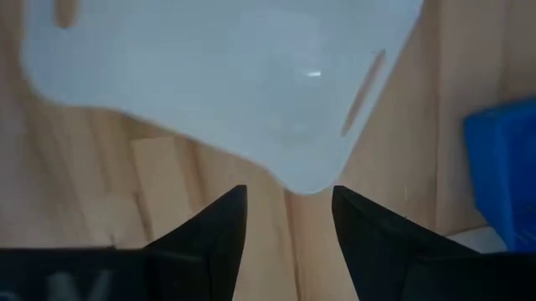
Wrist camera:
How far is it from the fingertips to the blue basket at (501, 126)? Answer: 16.2 cm.
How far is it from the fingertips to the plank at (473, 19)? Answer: 21.4 cm.
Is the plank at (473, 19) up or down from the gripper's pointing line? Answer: Up.
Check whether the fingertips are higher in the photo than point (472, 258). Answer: Yes.
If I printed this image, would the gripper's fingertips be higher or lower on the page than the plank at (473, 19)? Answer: Lower.
